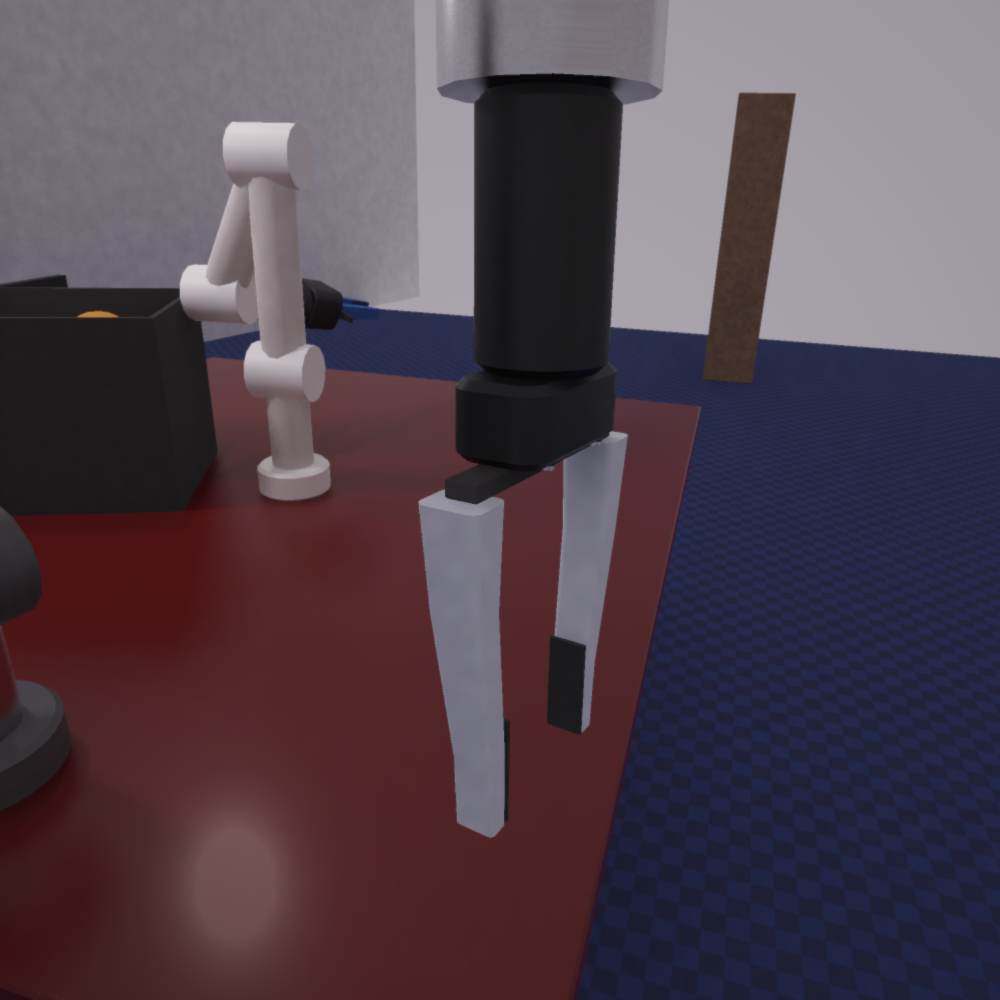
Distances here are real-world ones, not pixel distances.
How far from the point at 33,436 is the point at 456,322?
4453mm

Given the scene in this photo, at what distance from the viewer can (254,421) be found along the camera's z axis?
4.000 feet

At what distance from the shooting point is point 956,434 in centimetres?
325.2

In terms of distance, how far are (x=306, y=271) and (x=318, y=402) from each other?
4028 mm

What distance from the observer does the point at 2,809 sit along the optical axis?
0.493m

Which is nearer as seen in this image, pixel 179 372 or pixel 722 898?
pixel 179 372

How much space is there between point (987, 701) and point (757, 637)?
18.27 inches

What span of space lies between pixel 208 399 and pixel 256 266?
0.834ft

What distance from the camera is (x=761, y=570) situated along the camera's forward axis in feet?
6.998

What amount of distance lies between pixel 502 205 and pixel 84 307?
94.6cm

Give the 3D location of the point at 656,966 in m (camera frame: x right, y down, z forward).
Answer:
(0.213, 0.634, 1.081)

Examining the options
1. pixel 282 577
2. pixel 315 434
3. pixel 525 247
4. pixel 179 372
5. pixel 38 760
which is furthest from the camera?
pixel 315 434

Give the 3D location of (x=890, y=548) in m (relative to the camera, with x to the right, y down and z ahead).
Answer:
(1.116, 0.139, 2.273)

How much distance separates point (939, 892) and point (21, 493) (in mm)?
1374

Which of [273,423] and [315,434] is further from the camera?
[315,434]

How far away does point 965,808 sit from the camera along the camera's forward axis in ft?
4.460

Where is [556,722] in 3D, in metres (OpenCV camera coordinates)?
(0.023, 0.091, 0.324)

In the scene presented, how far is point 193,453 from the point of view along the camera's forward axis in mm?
967

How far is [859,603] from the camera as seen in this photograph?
1.985 meters

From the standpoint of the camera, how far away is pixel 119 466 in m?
0.882

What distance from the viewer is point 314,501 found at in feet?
3.106

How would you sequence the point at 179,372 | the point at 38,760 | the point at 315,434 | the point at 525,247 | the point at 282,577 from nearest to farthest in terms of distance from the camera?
the point at 525,247 → the point at 38,760 → the point at 282,577 → the point at 179,372 → the point at 315,434

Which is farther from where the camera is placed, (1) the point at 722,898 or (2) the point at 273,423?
(1) the point at 722,898
